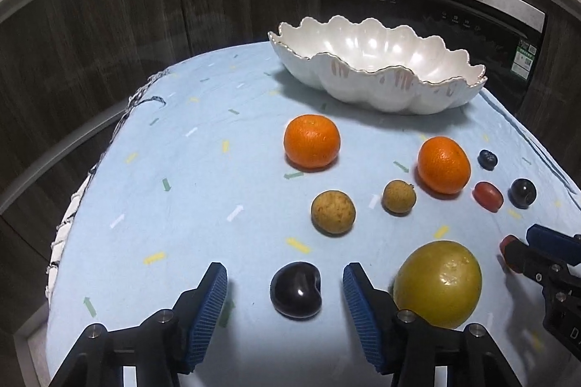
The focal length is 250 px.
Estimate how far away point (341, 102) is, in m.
0.266
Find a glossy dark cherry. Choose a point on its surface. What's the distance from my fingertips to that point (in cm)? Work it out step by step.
Where the fingertips would meet: at (283, 268), depth ~ 13.1 cm
Glossy dark cherry: at (296, 295), depth ~ 11.4 cm
Forward = object depth - fingertip depth = 11.4 - 13.1 = -1.7 cm
Right of the fingertips ~ 0.6 cm
Down from the fingertips ~ 0.9 cm
Total distance = sqrt(forward**2 + right**2 + down**2) = sqrt((-1.7)**2 + 0.6**2 + 0.9**2) = 2.0 cm
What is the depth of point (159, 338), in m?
0.062
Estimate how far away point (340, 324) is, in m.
0.119
